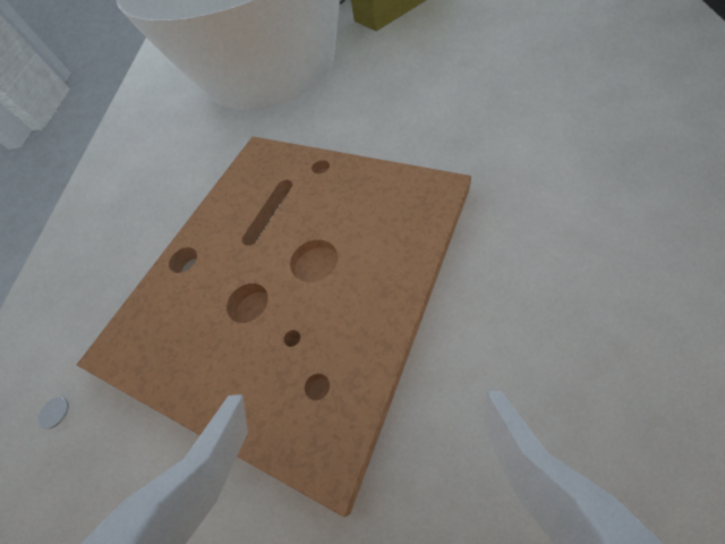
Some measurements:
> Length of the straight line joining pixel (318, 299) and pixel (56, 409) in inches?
7
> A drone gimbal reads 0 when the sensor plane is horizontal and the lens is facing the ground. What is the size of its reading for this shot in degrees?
31
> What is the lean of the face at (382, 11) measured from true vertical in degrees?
0
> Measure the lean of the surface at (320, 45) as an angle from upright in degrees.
18
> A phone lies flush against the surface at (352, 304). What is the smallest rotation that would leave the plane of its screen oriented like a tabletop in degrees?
0
